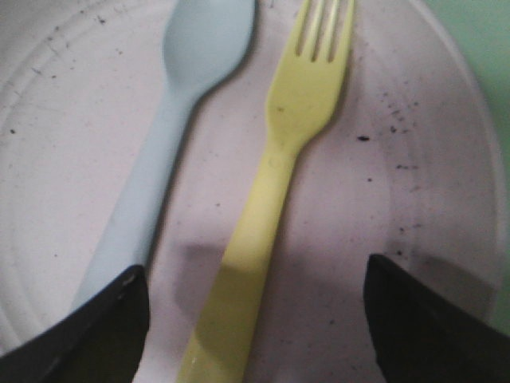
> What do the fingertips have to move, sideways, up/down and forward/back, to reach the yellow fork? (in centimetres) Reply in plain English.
1.4 cm to the right, 4.8 cm up and 4.5 cm forward to reach the yellow fork.
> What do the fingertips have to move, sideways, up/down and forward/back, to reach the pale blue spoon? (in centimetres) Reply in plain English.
2.0 cm to the left, 7.1 cm up and 6.2 cm forward to reach the pale blue spoon.
